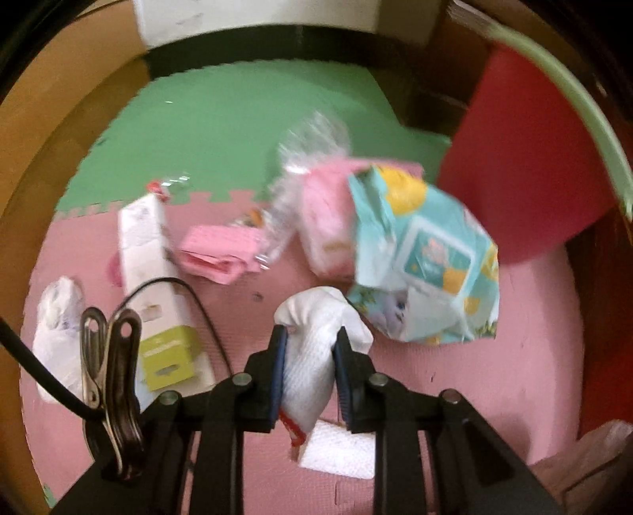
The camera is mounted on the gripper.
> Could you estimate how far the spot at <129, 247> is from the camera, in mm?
196
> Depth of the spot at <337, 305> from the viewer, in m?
0.118
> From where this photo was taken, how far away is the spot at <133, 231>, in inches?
8.0
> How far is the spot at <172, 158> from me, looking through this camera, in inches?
11.9
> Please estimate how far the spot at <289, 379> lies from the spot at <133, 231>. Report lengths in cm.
22.1
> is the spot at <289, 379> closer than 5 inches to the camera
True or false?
True.
